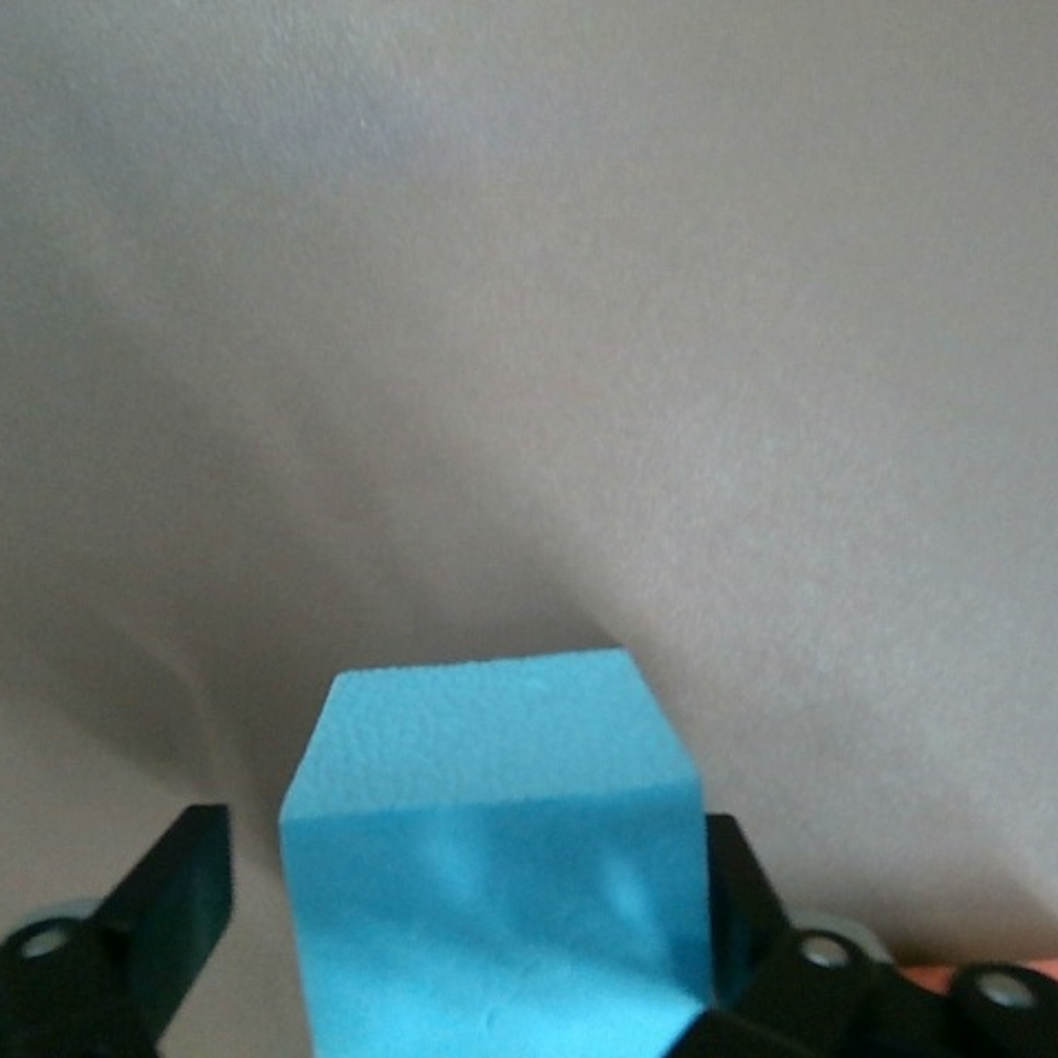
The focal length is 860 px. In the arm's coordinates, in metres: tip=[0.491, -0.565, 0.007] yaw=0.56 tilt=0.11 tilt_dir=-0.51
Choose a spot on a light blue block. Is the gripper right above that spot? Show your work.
Light blue block: at (490, 882)
Going straight down, the gripper lands at: (462, 861)
Offset right in the picture ≈ 0.005 m
Offset up in the picture ≈ 0.022 m (measured in the arm's xy plane; from this camera angle, the point appears below the landing spot)
Picture right, in the arm's axes = (cos(yaw), sin(yaw)) = (cos(0.56), sin(0.56)) = (0.847, 0.531)
Picture up, in the arm's axes = (-sin(yaw), cos(yaw)) = (-0.531, 0.847)
Move = offset right * picture right + offset up * picture up = 0.005 * (0.847, 0.531) + 0.022 * (-0.531, 0.847) = (-0.007, 0.021) m
New position = tip + move = (0.491, -0.565) + (-0.007, 0.021) = (0.484, -0.544) m
Length of the move = sqrt((-0.007)^2 + 0.021^2) = 0.022 m
Lined up (within 0.02 m)? 0.022 >= 0.02, so no
